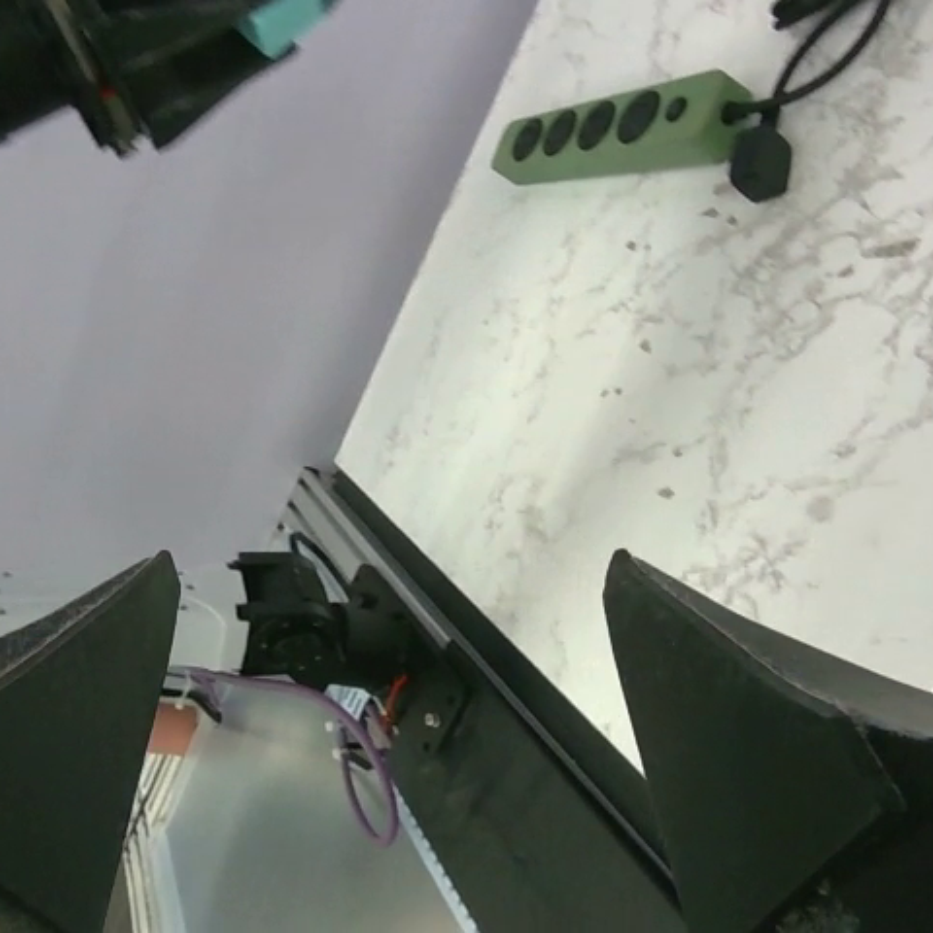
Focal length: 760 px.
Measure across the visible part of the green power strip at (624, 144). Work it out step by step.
Real size ≈ 5.6 cm
Edge pixels: (615, 96), (630, 172)
Size in pixels = √((630 − 615)² + (172 − 96)²) = 77 px
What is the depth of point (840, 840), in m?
0.071
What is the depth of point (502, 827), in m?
0.472
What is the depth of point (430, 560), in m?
0.624
